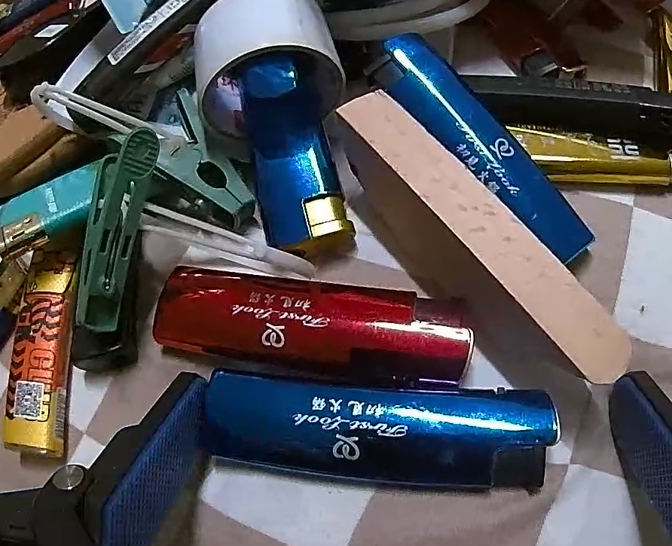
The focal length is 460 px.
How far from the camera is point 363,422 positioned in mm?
91

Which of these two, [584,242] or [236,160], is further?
[236,160]

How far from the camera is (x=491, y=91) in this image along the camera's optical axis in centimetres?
11.6

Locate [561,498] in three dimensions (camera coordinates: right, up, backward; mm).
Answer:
(47, -51, -85)

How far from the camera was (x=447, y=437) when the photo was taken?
87 mm

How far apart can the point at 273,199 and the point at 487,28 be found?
10.0 centimetres

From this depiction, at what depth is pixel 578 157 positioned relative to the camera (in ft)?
0.37

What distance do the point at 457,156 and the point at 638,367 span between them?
0.07 metres

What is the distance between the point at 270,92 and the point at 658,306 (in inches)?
4.47

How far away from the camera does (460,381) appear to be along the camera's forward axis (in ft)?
0.33

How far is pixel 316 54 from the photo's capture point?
0.361ft

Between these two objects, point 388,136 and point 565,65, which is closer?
point 388,136

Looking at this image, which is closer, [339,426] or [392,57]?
[339,426]

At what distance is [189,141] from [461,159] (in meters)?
0.07

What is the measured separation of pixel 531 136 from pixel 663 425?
84 millimetres

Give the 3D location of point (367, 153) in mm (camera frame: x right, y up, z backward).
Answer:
(7, 28, -106)

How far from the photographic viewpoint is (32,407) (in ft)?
0.36

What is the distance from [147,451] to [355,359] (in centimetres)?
4.8

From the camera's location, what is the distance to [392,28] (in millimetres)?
131

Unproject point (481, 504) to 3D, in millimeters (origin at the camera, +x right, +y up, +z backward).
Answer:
(29, -51, -88)

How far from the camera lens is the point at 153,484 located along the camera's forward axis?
0.08 metres
